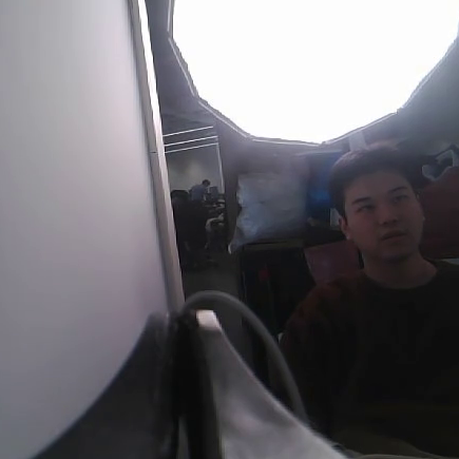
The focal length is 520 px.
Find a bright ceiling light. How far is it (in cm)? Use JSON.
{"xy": [304, 60], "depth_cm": 159.8}
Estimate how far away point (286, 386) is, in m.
1.24
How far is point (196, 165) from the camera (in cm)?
420.4
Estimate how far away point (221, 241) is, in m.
4.28
